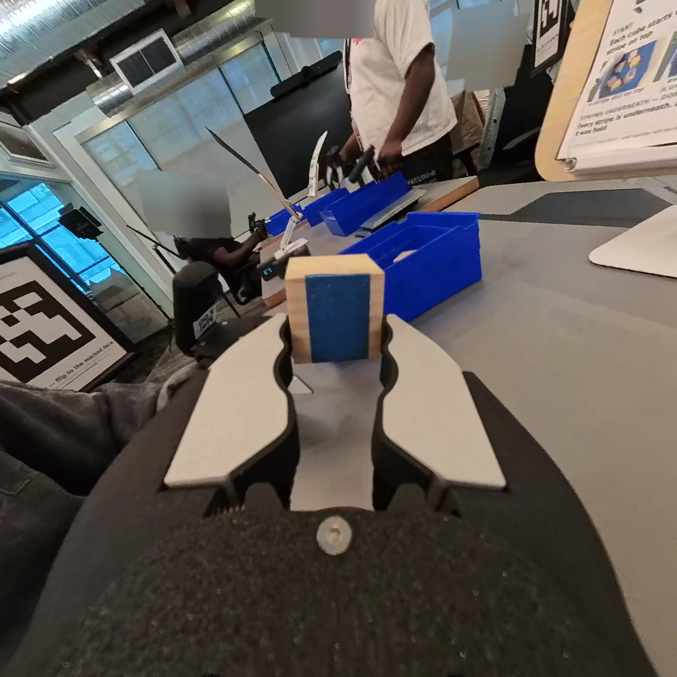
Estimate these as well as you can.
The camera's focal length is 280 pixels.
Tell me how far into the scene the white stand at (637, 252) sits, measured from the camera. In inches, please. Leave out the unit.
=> 13.3
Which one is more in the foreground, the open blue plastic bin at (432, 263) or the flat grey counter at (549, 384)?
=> flat grey counter
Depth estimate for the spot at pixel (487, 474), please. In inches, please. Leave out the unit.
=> 2.5
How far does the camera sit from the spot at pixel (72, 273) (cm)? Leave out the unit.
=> 394.0
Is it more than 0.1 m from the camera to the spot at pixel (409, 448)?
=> no
